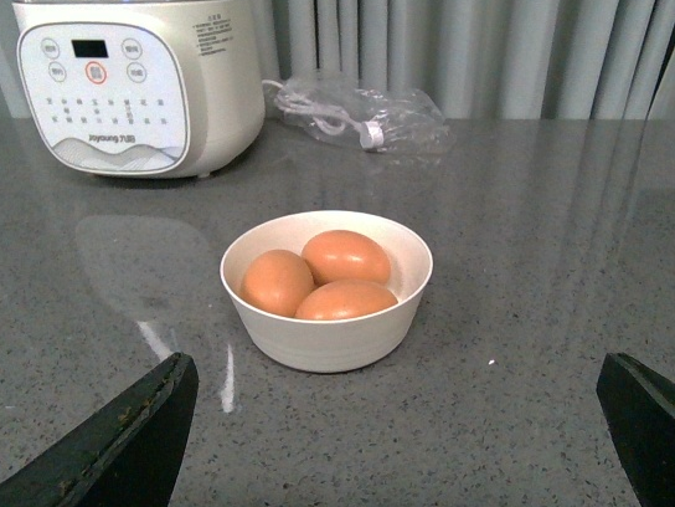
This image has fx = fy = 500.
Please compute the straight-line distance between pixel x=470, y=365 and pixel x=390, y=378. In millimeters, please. Just about 46 mm.
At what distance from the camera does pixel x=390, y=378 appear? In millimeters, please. Pixel x=390, y=378 sits about 261 mm away.
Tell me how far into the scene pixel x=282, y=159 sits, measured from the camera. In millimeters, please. Somewhere near 568 mm.
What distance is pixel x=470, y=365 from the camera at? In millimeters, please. Roughly 268 mm.
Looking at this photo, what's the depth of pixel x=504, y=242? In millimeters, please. 386 mm or so.
